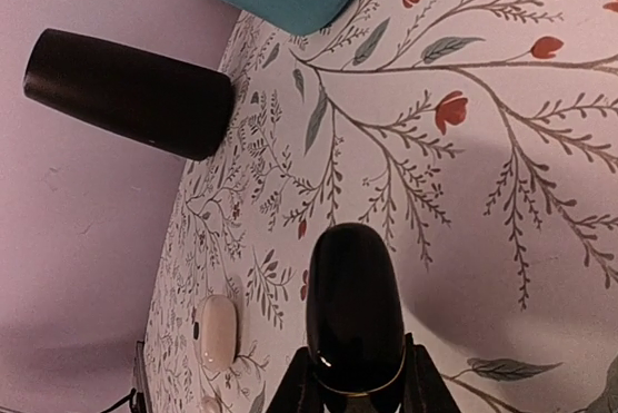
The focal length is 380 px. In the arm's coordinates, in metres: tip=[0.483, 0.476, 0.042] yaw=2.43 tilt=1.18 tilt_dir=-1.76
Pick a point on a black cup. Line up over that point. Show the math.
Black cup: pixel (169, 104)
Spot straight below the gripper: (362, 362)
Offset right in the picture ≈ -0.231 m
Offset up in the picture ≈ 0.214 m
Picture right, in the arm's axes = (cos(yaw), sin(yaw)) = (cos(2.43), sin(2.43)) = (-0.757, 0.653)
Picture up, in the arm's axes = (-sin(yaw), cos(yaw)) = (-0.653, -0.757)
Move = offset right × picture right + offset up × picture up = -0.231 × (-0.757, 0.653) + 0.214 × (-0.653, -0.757) = (0.035, -0.313) m
New position = tip + move = (0.483, 0.476) + (0.035, -0.313) = (0.518, 0.163) m
Length of the move = √(0.035² + (-0.313)²) = 0.315 m
Already lined up (within 0.02 m)? 0.315 ≥ 0.02, so no
